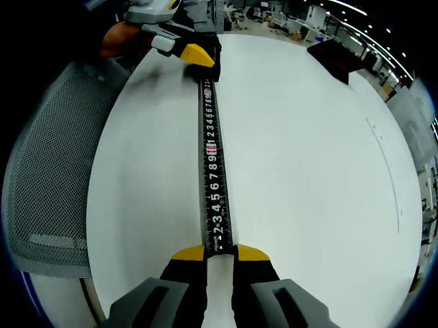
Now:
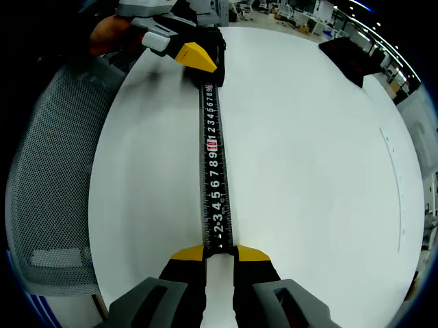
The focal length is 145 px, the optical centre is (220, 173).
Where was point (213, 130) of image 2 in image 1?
[210, 118]
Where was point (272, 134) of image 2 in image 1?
[262, 124]
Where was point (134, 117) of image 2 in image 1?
[137, 112]
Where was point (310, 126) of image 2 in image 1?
[297, 118]
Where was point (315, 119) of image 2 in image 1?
[302, 112]
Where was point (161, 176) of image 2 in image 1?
[161, 160]
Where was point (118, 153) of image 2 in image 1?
[120, 142]
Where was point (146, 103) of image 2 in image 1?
[148, 100]
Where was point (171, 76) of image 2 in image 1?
[171, 78]
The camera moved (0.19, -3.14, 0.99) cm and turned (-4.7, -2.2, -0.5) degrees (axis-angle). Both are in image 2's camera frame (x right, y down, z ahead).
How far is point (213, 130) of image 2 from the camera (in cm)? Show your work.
Match in image 1: (210, 118)
Lens distortion: small
Corrected for the turn = (210, 118) rotated by (4.7, 2.2, 0.5) degrees = (216, 104)
Parallax in y = 104 - 130 = -26 px
Pixels from centre = 104 - 173 = -69 px
Depth = (focal length * move down - pixels from centre * move ahead) / parallax = (145 * (-3.14) - (-69) * 0.99) / (-26) = (-455.3 - (-68.31)) / (-26) = -386.99 / (-26) = 14.9 cm
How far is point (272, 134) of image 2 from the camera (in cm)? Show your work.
Match in image 1: (262, 124)
Lens distortion: small
Corrected for the turn = (262, 124) rotated by (4.7, 2.2, 0.5) degrees = (270, 110)
Parallax in y = 110 - 134 = -24 px
Pixels from centre = 110 - 173 = -63 px
Depth = (focal length * move down - pixels from centre * move ahead) / parallax = (145 * (-3.14) - (-63) * 0.99) / (-24) = (-455.3 - (-62.37)) / (-24) = -392.93 / (-24) = 16.4 cm
